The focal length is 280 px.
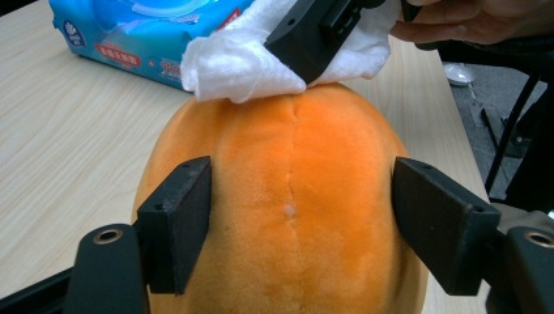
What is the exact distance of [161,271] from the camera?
0.063 meters

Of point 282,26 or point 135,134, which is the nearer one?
point 282,26

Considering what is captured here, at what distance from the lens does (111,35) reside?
0.862ft

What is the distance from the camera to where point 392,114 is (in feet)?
0.833

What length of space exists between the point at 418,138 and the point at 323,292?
0.201 metres

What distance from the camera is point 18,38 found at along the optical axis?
35.7cm

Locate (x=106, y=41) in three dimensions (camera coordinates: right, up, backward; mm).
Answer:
(-164, 112, -271)

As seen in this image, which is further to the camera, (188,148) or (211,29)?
(211,29)

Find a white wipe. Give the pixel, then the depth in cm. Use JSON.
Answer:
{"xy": [242, 60], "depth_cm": 8.8}

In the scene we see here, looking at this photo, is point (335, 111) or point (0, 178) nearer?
point (335, 111)

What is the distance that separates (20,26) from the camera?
1.252 feet

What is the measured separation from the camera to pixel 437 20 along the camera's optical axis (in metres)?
0.154

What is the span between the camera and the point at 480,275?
64 mm

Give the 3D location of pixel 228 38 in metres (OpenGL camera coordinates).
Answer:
(-0.016, 0.037, -0.089)

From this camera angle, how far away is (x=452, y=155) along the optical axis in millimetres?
221

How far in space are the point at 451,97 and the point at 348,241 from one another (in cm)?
26.1

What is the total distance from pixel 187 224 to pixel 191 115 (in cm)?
4.6

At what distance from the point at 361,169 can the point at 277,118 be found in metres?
0.029
